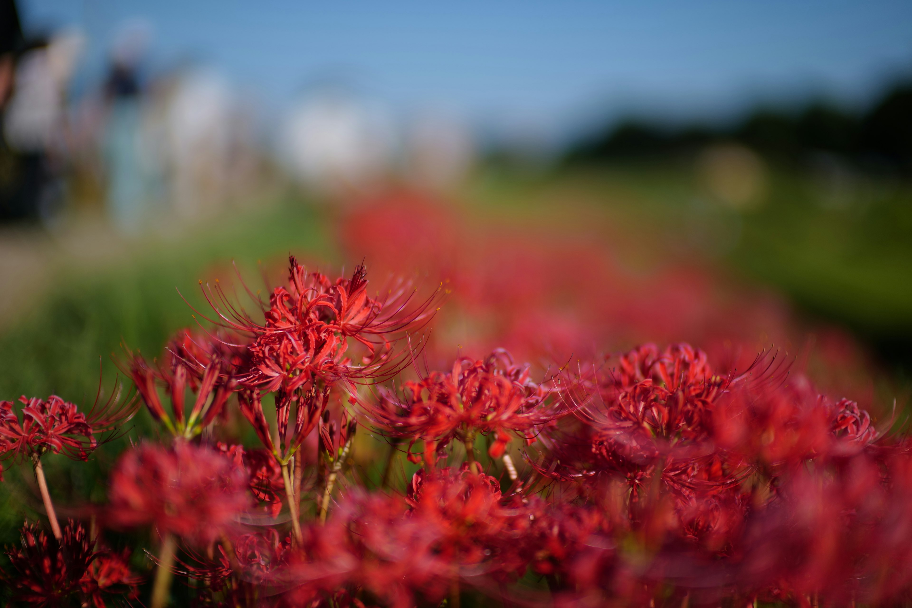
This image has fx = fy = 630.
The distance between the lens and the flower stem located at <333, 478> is 48.2 cm.
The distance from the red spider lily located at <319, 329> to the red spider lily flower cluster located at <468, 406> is 11.9 cm.
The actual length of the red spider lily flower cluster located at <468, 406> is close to 13.3 cm.
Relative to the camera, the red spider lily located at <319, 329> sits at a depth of 44.9 cm.
